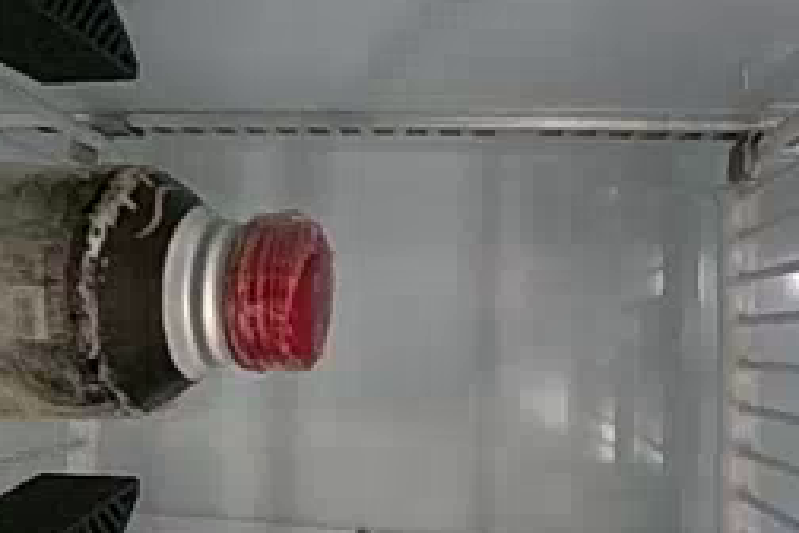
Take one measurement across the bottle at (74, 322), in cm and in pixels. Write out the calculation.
True size ≈ 5.7 cm
Endpoints: (74, 169), (74, 414)
Size in the image = 414 - 169 = 245 px
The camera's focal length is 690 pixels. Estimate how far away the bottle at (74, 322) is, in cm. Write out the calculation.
Depth = focal length × true size / size in the image = 690 × 5.7 / 245 = 16.1 cm
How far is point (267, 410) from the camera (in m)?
0.32
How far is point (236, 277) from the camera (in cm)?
16.0
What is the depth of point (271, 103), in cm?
27.4
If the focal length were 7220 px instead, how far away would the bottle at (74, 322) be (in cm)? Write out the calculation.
Depth = focal length × true size / size in the image = 7220 × 5.7 / 245 = 168.0 cm
